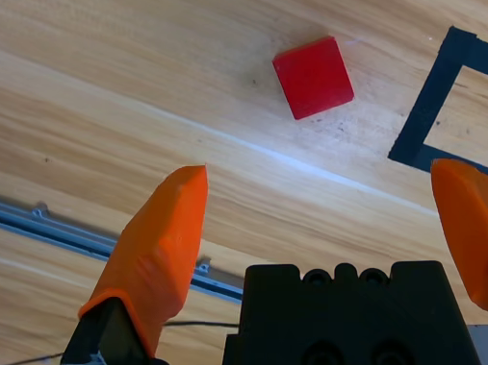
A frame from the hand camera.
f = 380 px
In a per-half count of items, which half's total, left or right, does the black tape rectangle add to?
=> Right
Want the black tape rectangle closer to the image centre? Push it from which side, right or left?
=> Right
